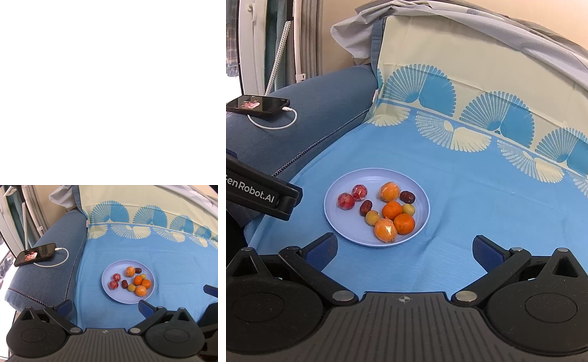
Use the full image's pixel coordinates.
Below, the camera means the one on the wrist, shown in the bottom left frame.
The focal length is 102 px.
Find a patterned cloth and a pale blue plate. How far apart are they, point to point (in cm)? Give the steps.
Patterned cloth: at (150, 219), depth ≈ 57.8 cm
Pale blue plate: at (120, 298), depth ≈ 33.4 cm
Offset across the image ≈ 53.8 cm
Depth offset = 57.8 - 33.4 = 24.4 cm
Distance = sqrt(offset across the image^2 + depth offset^2) = sqrt(53.8^2 + 24.4^2) = 59.1 cm
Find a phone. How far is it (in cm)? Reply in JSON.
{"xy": [35, 254], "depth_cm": 26.2}
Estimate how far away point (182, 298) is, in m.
0.302
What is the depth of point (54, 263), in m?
0.274
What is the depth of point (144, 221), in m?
0.596
